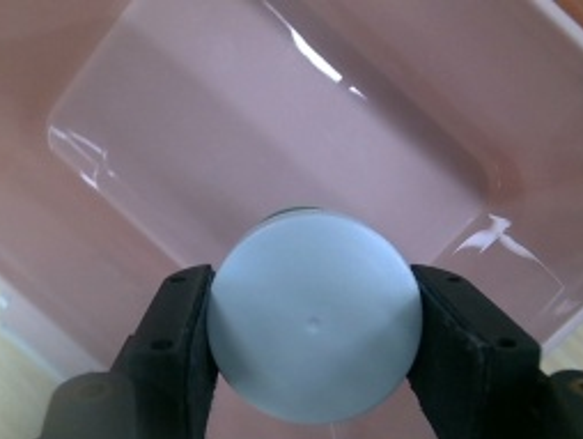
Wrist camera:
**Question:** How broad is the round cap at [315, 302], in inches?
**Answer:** Around 1.5 inches.

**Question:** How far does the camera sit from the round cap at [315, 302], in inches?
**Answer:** Around 3.5 inches.

